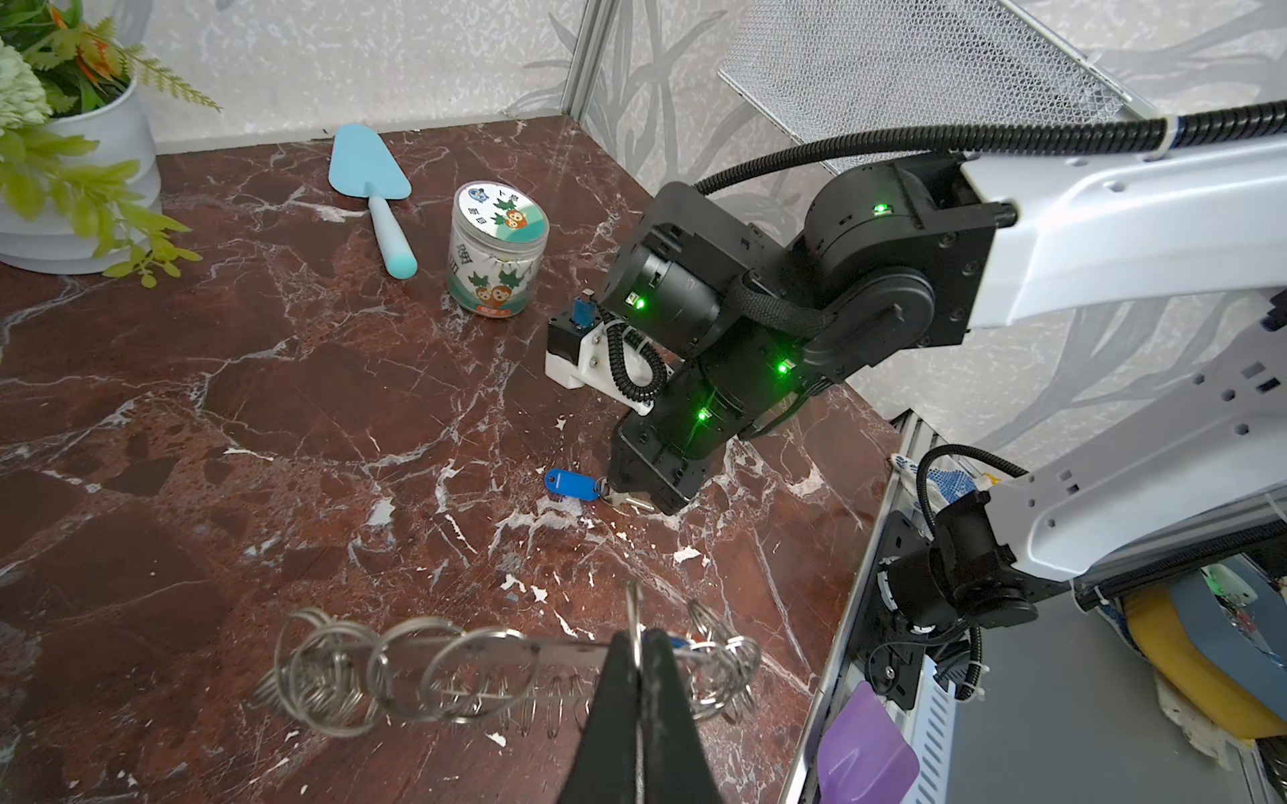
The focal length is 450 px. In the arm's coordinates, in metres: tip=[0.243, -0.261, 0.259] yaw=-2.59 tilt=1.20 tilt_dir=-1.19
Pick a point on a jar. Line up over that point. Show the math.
Jar: pixel (498, 219)
Where the gripper would land: (471, 755)
Gap right in the image ≈ -0.070 m (measured parallel to the ground, though from here the point appears right of the landing spot)
Gap up in the image ≈ 0.350 m
Image right, in the arm's axes = (cos(yaw), sin(yaw)) = (cos(-2.59), sin(-2.59)) = (-0.852, -0.524)
Image up, in the arm's axes = (-sin(yaw), cos(yaw)) = (0.524, -0.852)
Move = gap right · image right + gap up · image up = -0.070 · (-0.852, -0.524) + 0.350 · (0.524, -0.852) = (0.243, -0.262) m
New position = tip + move = (0.243, -0.261) + (0.243, -0.262) = (0.486, -0.523) m
Length of the move = √(0.243² + (-0.262)²) = 0.357 m
Lined up already (within 0.02 m)? 0.357 ≥ 0.02, so no
